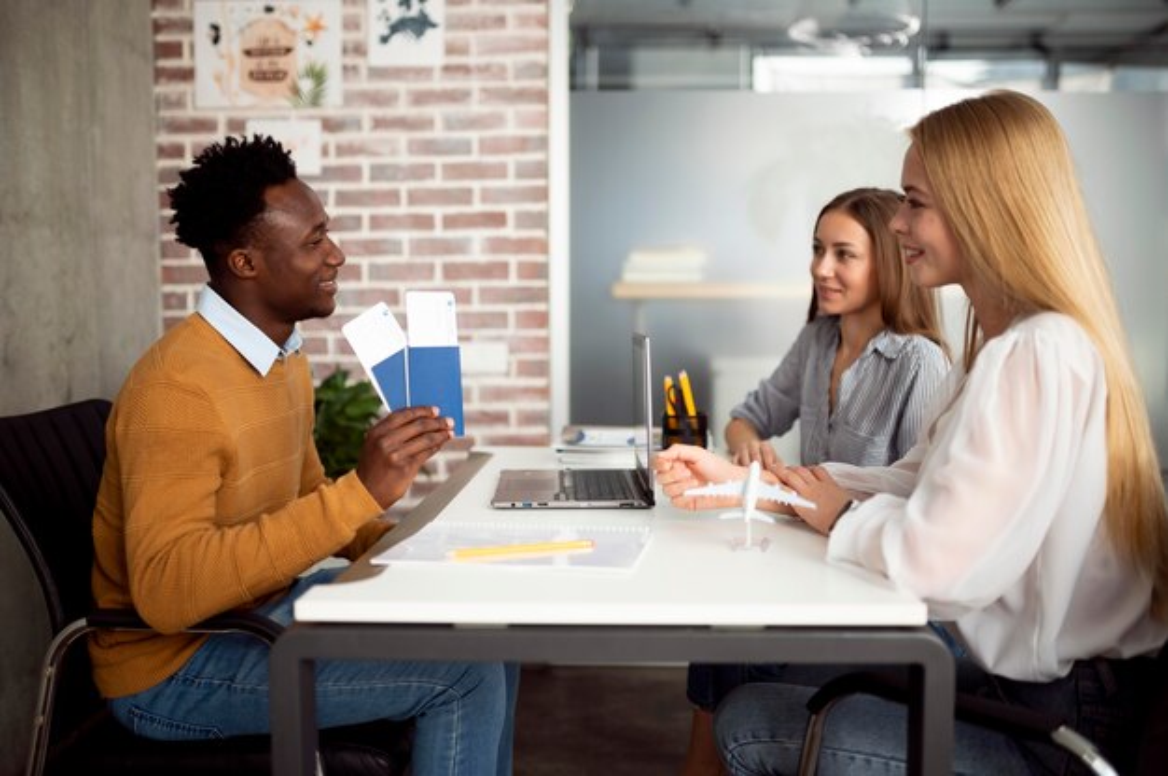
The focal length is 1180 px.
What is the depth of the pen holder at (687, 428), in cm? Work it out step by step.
Opposite edges: (661, 430), (708, 430)
Real span parallel to the image plane ≈ 9.8 cm
Span in the image = 708 - 661 = 47 px
Distance = focal length × real span / span in the image = 1180 × 9.8 / 47 = 246.0 cm
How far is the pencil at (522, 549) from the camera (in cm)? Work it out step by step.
Opposite edges: (451, 557), (594, 544)
Real span parallel to the image plane ≈ 18.6 cm
Span in the image = √((594 - 451)² + (557 - 544)²) = 144 px
Distance = focal length × real span / span in the image = 1180 × 18.6 / 144 = 152.4 cm
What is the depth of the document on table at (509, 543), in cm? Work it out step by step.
Opposite edges: (395, 543), (645, 548)
Real span parallel to the image plane ≈ 33.3 cm
Span in the image = √((645 - 395)² + (548 - 543)²) = 250 px
Distance = focal length × real span / span in the image = 1180 × 33.3 / 250 = 157.2 cm
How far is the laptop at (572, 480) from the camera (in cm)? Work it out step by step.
Opposite edges: (639, 336), (639, 510)
Real span parallel to the image plane ≈ 31.4 cm
Span in the image = 510 - 336 = 174 px
Distance = focal length × real span / span in the image = 1180 × 31.4 / 174 = 212.9 cm
